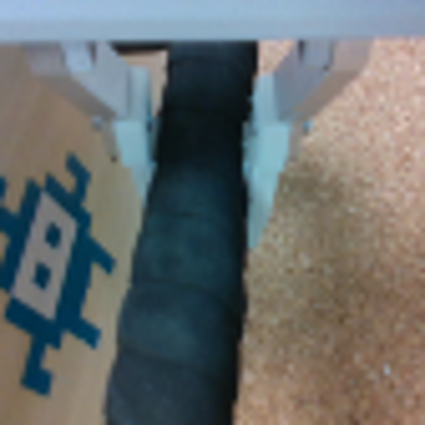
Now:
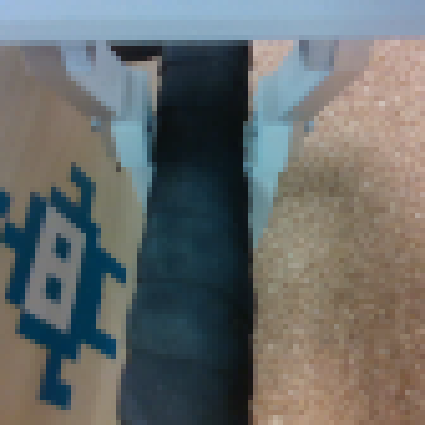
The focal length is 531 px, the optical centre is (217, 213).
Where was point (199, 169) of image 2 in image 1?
moved
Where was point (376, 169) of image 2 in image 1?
out of view
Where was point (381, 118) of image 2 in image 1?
out of view
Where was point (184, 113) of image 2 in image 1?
moved
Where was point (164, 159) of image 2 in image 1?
moved
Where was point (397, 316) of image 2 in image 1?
out of view
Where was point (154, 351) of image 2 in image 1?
moved
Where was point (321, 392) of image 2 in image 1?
out of view
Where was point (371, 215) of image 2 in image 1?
out of view
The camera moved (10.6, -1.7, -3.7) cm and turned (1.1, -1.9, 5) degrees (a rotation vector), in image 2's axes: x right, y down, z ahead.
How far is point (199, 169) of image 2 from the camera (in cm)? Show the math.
Same point in image 1: it moved, so can't triangulate
Depth ≈ 15.3 cm
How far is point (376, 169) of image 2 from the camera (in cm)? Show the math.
Same point in image 1: out of view, so can't triangulate
Depth ≈ 30.5 cm
